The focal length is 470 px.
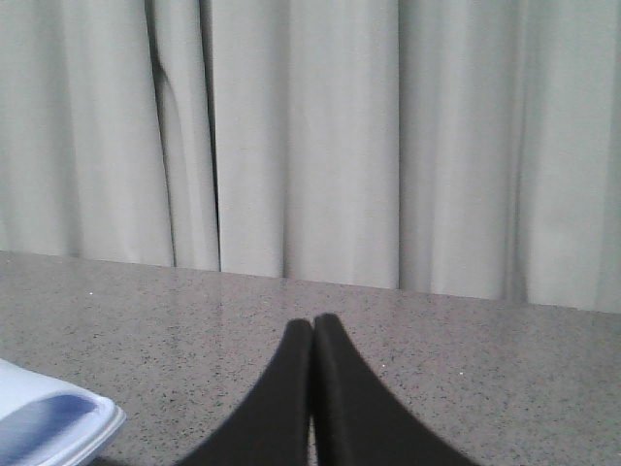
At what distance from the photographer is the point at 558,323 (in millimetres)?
566

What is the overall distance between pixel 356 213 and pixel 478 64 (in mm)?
235

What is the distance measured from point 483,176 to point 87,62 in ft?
1.89

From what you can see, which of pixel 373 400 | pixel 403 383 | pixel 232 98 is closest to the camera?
pixel 373 400

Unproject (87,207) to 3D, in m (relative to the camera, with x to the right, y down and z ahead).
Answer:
(-0.355, -0.025, 0.751)

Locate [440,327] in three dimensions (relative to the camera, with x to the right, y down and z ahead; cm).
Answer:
(14.4, 12.0, 54.7)

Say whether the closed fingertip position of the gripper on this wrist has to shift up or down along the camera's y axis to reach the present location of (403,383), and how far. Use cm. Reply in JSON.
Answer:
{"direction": "down", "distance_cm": 11.5}

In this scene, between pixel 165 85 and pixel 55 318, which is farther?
pixel 165 85

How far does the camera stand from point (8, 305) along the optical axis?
578mm

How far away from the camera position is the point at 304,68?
0.64 m

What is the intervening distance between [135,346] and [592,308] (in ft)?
1.80

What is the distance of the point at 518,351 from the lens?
0.50 m

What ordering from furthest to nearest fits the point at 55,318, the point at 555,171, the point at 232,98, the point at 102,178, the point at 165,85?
the point at 102,178, the point at 165,85, the point at 232,98, the point at 555,171, the point at 55,318

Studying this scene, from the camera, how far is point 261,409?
0.07m

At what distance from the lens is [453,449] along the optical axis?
0.209 ft

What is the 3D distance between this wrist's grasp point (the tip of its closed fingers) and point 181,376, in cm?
36.0

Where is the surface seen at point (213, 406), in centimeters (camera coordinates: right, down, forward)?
(-8.3, 15.2, 39.7)

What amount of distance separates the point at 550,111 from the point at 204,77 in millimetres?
447

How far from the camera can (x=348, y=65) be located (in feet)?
2.02

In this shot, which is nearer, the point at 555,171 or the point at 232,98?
the point at 555,171

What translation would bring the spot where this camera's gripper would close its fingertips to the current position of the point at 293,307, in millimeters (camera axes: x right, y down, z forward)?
(-27, 73, 474)

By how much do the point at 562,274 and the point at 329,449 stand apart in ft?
2.03

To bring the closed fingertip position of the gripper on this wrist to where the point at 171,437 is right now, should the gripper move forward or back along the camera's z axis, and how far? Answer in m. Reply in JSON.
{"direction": "forward", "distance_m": 0.241}

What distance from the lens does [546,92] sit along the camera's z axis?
1.874ft

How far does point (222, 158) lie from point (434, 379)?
1.308ft

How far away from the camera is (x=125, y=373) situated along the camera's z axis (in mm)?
441

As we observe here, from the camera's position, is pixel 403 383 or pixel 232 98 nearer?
pixel 403 383
